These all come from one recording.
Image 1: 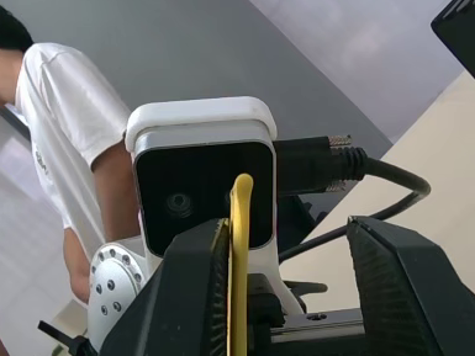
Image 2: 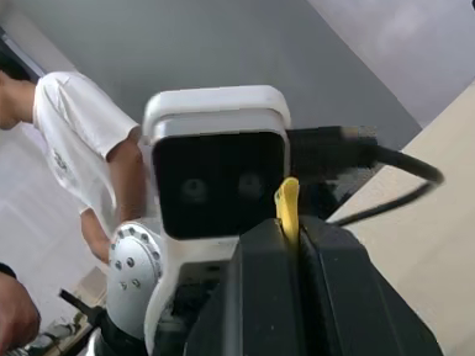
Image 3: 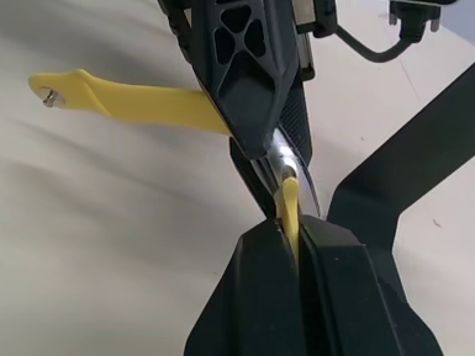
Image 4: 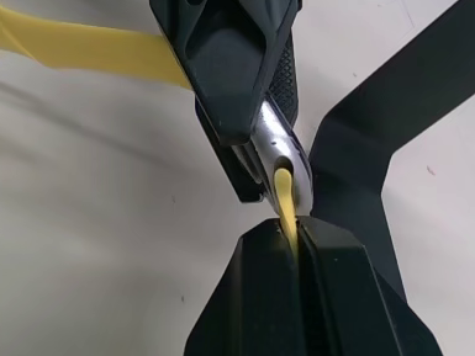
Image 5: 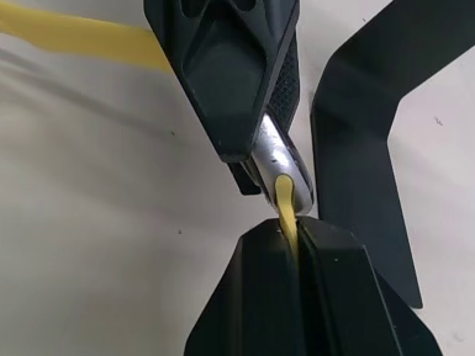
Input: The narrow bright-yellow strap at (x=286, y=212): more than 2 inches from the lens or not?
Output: Yes
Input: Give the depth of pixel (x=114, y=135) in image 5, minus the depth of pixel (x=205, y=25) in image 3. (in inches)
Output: 1.3 inches
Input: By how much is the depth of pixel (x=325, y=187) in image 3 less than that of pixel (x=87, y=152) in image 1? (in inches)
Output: 29.5 inches
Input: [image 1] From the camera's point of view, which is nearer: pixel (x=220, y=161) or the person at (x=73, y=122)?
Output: Pixel (x=220, y=161)
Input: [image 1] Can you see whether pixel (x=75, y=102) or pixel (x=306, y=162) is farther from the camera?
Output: Pixel (x=75, y=102)
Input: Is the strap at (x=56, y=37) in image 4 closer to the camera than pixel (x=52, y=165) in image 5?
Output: Yes
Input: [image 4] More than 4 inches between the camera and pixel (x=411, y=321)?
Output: No
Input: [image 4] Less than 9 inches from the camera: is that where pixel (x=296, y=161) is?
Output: Yes
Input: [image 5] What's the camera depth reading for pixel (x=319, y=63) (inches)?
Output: Approx. 10.5 inches
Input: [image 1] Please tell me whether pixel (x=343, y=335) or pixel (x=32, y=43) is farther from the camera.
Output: Pixel (x=32, y=43)
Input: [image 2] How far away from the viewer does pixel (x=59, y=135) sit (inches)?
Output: Approx. 49.7 inches
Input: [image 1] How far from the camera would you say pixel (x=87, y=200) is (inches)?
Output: Approx. 43.6 inches
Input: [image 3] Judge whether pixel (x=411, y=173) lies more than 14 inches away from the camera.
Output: No
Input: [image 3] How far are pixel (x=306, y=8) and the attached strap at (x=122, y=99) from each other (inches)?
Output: Approx. 2.7 inches
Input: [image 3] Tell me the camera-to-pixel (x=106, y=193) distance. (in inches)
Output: Approx. 8.3 inches
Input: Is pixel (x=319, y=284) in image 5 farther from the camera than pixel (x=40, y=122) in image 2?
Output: No
